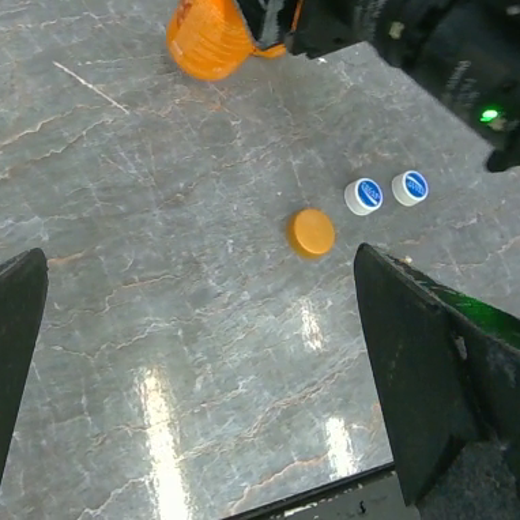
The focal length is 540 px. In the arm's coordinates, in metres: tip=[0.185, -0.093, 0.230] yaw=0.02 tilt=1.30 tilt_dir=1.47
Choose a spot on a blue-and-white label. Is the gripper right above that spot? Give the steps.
Blue-and-white label: at (369, 193)
Going straight down, the gripper lands at: (70, 348)
Gap right in the picture ≈ 0.239 m
Gap up in the picture ≈ 0.135 m
Picture right, in the arm's axes = (cos(yaw), sin(yaw)) = (cos(0.02), sin(0.02)) = (1.000, 0.020)
Picture up, in the arm's axes = (-sin(yaw), cos(yaw)) = (-0.020, 1.000)
Move = gap right * picture right + gap up * picture up = 0.239 * (1.000, 0.020) + 0.135 * (-0.020, 1.000) = (0.236, 0.140) m
Target = tip + move = (0.185, -0.093) + (0.236, 0.140) = (0.421, 0.047) m
Distance to move = sqrt(0.236^2 + 0.140^2) = 0.274 m
Lined up (within 0.02 m)? 0.274 >= 0.02, so no
